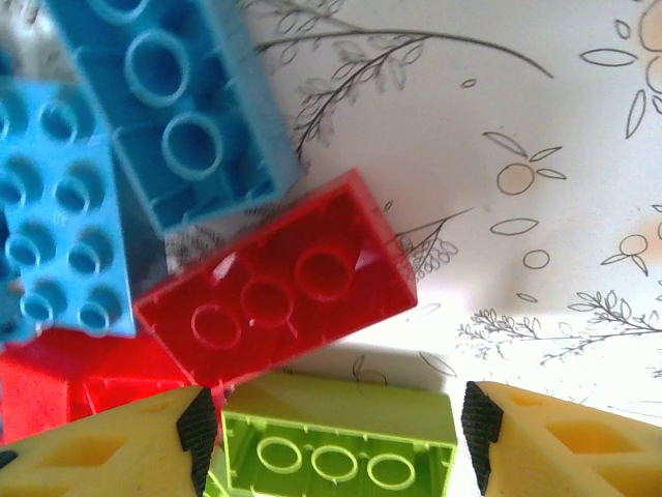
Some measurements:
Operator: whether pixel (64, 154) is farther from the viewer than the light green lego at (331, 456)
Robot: No.
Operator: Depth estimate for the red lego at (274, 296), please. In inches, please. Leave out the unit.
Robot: 3.9
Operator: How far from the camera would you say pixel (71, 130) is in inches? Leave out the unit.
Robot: 3.5
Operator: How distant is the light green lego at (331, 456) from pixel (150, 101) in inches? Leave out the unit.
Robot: 4.1
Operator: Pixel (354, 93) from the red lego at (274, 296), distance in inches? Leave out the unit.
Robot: 2.1
